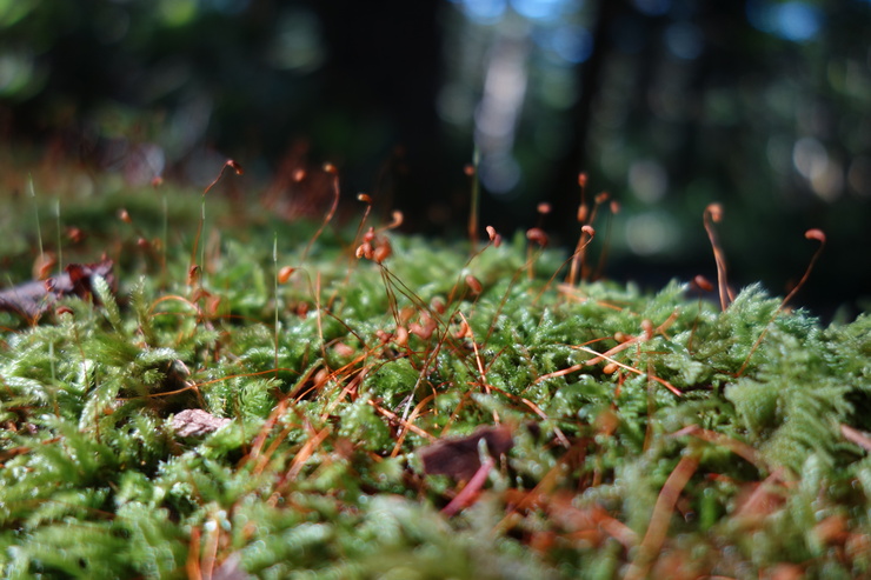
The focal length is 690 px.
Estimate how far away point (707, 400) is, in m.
0.099
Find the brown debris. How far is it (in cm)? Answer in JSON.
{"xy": [465, 452], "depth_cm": 9.1}
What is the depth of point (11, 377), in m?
0.111
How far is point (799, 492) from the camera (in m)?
0.083
